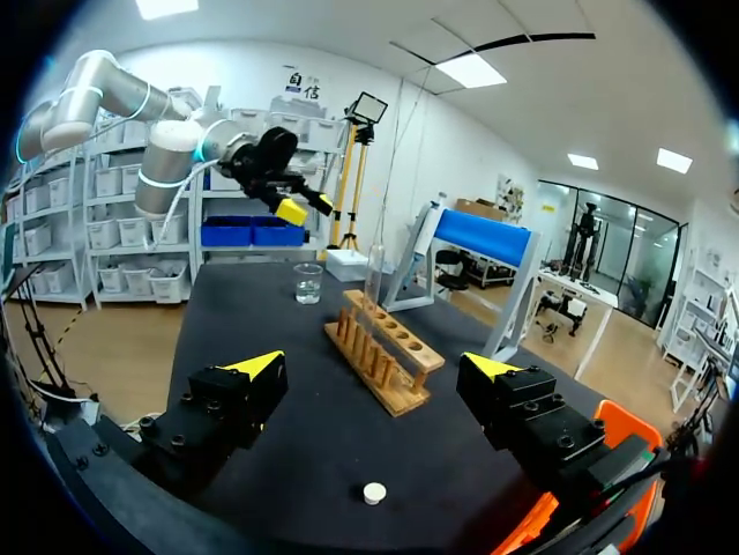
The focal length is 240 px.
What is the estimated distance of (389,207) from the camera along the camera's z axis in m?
2.947

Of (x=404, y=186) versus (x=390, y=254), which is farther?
(x=390, y=254)

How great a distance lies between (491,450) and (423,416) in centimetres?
11.3

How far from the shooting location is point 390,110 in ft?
8.136

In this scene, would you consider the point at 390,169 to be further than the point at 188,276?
Yes

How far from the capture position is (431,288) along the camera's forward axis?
66.0cm

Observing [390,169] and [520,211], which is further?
[520,211]

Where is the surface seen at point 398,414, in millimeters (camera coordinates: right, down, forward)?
(33, 198, 292)

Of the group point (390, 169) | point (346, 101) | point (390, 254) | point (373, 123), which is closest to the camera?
point (373, 123)

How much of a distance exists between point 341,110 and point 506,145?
11.011 feet

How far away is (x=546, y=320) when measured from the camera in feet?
8.122

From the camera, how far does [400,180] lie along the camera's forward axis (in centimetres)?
289.9

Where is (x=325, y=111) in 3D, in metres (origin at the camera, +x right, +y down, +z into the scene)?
(-0.517, -1.652, 2.127)

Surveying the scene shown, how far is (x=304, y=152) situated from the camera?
6.712 ft

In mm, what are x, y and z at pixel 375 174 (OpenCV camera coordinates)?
(15, -1111, 2684)

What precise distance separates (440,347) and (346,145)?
5.910ft

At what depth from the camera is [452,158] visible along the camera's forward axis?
126.35 inches

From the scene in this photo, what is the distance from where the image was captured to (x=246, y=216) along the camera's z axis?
2.080 m

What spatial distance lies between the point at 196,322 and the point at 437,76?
10.521 ft

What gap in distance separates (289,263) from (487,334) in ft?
2.212

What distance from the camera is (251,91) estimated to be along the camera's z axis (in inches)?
65.73

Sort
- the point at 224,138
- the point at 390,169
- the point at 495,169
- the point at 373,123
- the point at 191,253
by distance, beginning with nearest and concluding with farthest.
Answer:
the point at 224,138
the point at 191,253
the point at 373,123
the point at 390,169
the point at 495,169

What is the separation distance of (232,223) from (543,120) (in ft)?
13.547
